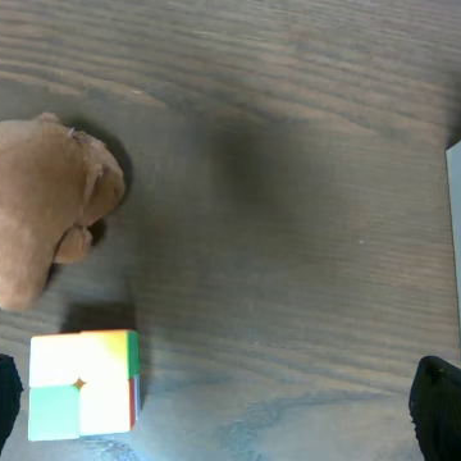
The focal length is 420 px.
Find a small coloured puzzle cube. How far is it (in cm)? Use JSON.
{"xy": [85, 391], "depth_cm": 20.4}
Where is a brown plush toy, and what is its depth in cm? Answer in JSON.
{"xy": [3, 200], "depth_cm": 19.5}
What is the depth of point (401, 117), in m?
0.314
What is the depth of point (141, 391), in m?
0.254
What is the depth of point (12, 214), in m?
0.198
